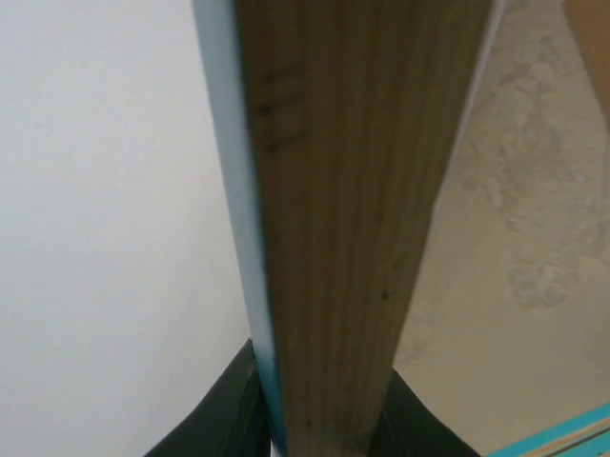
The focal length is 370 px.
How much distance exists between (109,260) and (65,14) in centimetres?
21.7

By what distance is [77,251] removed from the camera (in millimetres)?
347

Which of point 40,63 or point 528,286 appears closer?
point 40,63

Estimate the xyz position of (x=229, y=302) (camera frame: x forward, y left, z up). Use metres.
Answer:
(0.443, 0.092, -0.086)

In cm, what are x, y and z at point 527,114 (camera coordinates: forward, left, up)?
(52.4, -31.5, 16.4)

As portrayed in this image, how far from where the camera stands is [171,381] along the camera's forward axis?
42.5 cm

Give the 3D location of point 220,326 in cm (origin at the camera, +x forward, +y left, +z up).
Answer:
(44.4, 10.2, -11.5)

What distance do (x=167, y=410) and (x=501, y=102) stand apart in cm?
62.7

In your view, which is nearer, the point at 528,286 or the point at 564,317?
the point at 564,317

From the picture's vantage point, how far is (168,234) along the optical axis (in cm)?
38.8

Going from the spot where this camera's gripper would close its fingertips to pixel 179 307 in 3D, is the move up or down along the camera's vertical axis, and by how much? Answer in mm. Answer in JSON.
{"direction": "down", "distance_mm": 53}

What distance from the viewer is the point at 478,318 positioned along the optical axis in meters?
0.51

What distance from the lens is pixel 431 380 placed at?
0.55m

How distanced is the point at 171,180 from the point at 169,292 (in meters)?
0.12

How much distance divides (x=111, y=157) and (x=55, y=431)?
0.924 ft

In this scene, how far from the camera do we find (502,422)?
45.8cm

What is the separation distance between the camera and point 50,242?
0.34 meters

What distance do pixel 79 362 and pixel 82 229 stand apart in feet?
0.44

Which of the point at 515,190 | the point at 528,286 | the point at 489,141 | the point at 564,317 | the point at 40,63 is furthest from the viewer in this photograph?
the point at 489,141

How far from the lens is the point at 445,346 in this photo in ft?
1.79

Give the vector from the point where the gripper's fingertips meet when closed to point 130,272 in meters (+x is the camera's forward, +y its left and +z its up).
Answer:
(0.281, 0.180, -0.010)

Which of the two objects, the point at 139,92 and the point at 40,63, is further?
the point at 139,92

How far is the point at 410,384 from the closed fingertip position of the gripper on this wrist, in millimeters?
550

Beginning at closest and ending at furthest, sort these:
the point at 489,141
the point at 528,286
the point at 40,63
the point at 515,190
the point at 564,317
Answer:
1. the point at 40,63
2. the point at 564,317
3. the point at 528,286
4. the point at 515,190
5. the point at 489,141

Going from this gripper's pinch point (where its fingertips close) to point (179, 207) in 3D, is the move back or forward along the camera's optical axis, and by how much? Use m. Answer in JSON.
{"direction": "forward", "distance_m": 0.294}

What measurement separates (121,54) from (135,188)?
0.397 feet

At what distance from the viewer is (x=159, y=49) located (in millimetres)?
348
